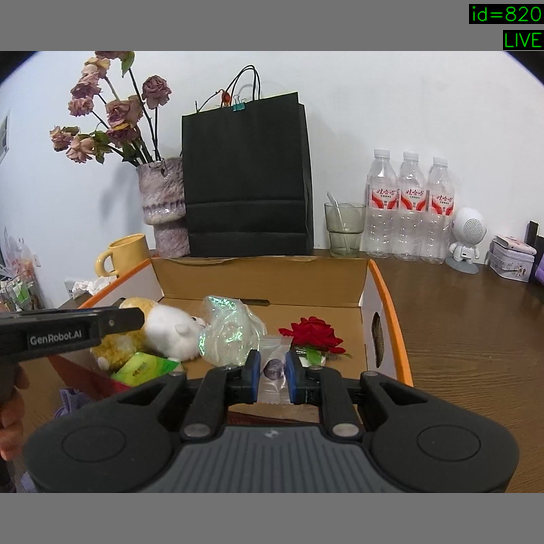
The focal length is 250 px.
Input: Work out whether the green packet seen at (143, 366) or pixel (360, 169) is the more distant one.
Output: Pixel (360, 169)
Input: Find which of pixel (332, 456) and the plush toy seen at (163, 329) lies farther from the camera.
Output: The plush toy seen at (163, 329)
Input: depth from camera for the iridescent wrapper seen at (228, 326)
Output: 22.4 centimeters
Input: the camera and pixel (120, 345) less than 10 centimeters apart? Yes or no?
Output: No
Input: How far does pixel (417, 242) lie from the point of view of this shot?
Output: 45.5 centimeters
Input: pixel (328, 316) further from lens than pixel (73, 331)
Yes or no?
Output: Yes
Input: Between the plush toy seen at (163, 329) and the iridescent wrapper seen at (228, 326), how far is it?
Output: 7.6 centimeters
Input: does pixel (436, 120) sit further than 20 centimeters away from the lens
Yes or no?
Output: Yes
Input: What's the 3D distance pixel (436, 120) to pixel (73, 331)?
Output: 64.4 centimeters
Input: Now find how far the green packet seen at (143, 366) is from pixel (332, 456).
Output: 22.9 centimeters
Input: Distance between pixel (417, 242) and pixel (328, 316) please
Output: 29.7 centimeters
